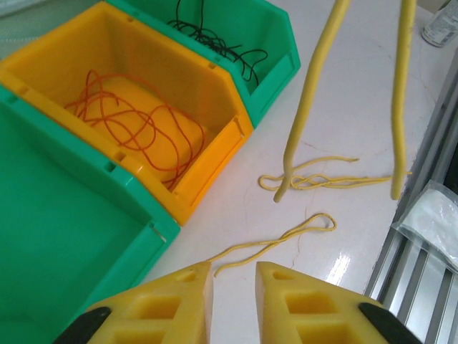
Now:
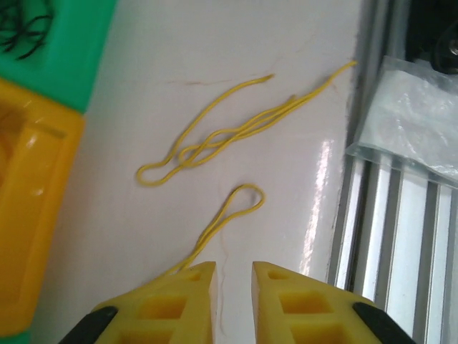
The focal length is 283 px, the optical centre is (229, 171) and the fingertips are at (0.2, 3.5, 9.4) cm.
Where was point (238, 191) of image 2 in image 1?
[319, 216]
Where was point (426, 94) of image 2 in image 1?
[454, 210]
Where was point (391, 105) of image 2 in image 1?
[429, 209]
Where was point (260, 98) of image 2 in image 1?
[345, 169]
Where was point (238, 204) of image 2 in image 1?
[317, 223]
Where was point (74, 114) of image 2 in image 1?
[251, 126]
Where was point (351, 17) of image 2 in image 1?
[412, 149]
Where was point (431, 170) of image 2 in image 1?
[449, 259]
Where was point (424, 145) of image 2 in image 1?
[447, 241]
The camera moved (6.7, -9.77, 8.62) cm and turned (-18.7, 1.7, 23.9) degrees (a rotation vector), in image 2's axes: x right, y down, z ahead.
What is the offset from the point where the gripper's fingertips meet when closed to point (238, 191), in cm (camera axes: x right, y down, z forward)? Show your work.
In image 1: (319, 216)
Lens distortion: small
Without the rotation = (319, 216) rotated by (18.7, -1.7, -23.9) degrees = (303, 86)
Parallax in y = 86 - 191 = -105 px
Pixels from centre = 86 - 171 = -85 px
Depth = (focal length * move down - pixels from centre * move ahead) / parallax = (283 * (-9.77) - (-85) * 8.62) / (-105) = (-2764.91 - (-732.7)) / (-105) = -2032.21 / (-105) = 19.4 cm
Right of the camera = (x - centre x) * depth / focal length = (238 - 229) * 19.4 / 283 = 0.6 cm
Down from the camera = (y - centre y) * depth / focal length = (191 - 171) * 19.4 / 283 = 1.4 cm
From the fingertips = (right, down, depth) - fingertips = (0.6, 1.4, 19.4) - (0.2, 3.5, 9.4) = (0.4, -2.1, 10.0) cm
Is that point where the fingertips would close? no
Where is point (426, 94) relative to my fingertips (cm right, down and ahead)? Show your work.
In image 1: (454, 210)
Lens distortion: small
Without the rotation = (454, 210) rotated by (18.7, -1.7, -23.9) degrees = (431, 22)
Parallax in y = 22 - 94 = -72 px
Pixels from centre = 22 - 171 = -149 px
Depth = (focal length * move down - pixels from centre * move ahead) / parallax = (283 * (-9.77) - (-149) * 8.62) / (-72) = (-2764.91 - (-1284.38)) / (-72) = -1480.53 / (-72) = 20.6 cm
Right of the camera: about 14.6 cm
Down from the camera: about -5.7 cm
From the fingertips = (right, down, depth) - fingertips = (14.6, -5.7, 20.6) - (0.2, 3.5, 9.4) = (14.4, -9.2, 11.2) cm
Is that point where the fingertips would close? no
